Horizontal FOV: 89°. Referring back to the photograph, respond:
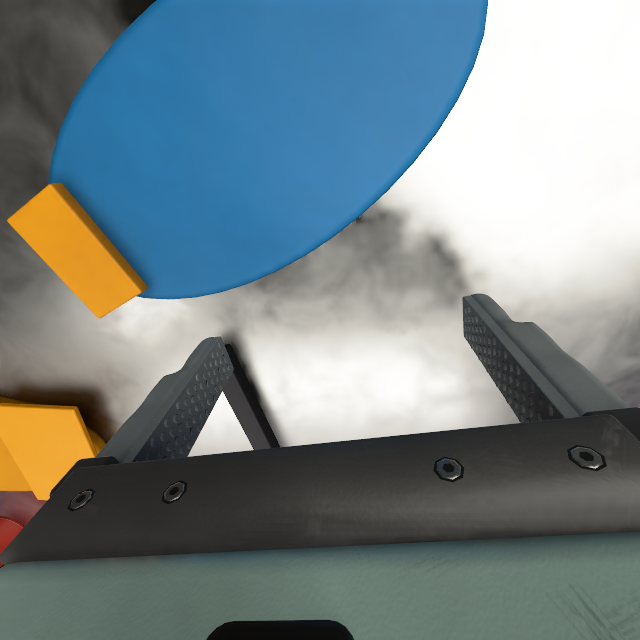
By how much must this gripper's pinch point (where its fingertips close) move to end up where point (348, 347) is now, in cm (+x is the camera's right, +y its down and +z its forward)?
(1.8, 1.8, 15.2)

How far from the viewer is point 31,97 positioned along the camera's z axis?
0.230 meters

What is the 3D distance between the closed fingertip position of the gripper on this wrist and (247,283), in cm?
13.2

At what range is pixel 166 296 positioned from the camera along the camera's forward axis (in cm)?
26.5

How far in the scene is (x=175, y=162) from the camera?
0.717 feet

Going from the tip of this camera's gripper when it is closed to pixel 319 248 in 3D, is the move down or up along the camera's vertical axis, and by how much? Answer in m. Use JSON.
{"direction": "up", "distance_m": 0.065}

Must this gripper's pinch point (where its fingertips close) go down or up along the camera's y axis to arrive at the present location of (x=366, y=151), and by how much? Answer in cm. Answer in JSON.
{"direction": "up", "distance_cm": 11.5}

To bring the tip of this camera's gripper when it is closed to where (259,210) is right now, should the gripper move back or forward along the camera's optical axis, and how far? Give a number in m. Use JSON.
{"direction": "forward", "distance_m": 0.077}

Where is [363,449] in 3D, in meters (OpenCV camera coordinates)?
(0.008, 0.024, 0.062)

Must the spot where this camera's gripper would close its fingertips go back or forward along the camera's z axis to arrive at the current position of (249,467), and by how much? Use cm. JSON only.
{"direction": "back", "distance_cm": 8.9}

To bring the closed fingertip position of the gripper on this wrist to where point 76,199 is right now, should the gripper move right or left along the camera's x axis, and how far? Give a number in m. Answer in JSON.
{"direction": "left", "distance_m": 0.184}

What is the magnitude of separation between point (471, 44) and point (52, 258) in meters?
0.310

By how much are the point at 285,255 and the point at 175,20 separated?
0.146 m

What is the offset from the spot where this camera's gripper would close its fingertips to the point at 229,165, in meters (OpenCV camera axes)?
(-0.069, -0.110, 0.065)

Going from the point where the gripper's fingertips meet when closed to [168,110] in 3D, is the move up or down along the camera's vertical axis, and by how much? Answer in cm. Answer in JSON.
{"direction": "up", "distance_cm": 13.9}

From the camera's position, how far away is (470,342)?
138 mm

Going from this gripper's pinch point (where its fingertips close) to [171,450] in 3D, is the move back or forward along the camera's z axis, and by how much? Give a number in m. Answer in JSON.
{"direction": "back", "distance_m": 0.044}

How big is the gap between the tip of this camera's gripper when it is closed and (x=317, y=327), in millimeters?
145

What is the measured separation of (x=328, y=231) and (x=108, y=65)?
0.166 m

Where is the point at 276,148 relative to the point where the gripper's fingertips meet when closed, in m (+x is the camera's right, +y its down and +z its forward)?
(-0.037, -0.118, 0.058)
